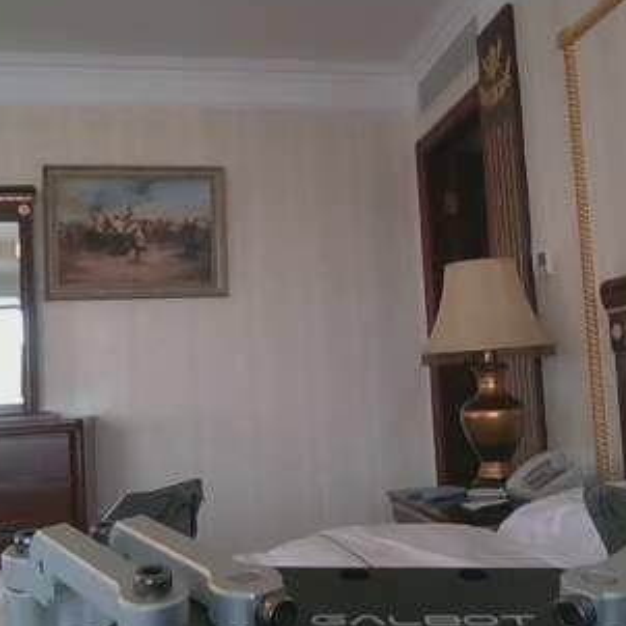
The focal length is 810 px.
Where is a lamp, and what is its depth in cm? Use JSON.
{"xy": [486, 320], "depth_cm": 248.4}
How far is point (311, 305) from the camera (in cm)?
379.7
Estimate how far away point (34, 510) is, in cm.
300.1
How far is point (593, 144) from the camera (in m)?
2.371
